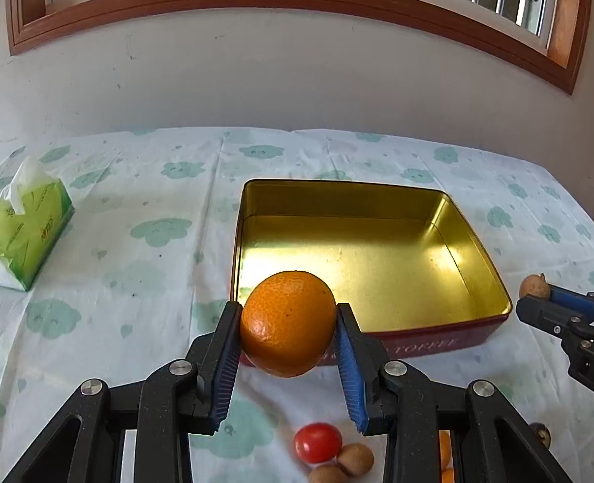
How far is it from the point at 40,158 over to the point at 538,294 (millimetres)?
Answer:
Somewhere around 717 millimetres.
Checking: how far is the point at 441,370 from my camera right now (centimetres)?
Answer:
The camera is 22.2 centimetres from the point at 441,370.
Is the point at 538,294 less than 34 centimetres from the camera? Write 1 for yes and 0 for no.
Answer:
1
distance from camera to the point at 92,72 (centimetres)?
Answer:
Depth: 48.7 centimetres.
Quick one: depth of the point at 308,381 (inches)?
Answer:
Close to 8.3 inches.
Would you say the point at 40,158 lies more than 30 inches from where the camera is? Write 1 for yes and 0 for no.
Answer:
0
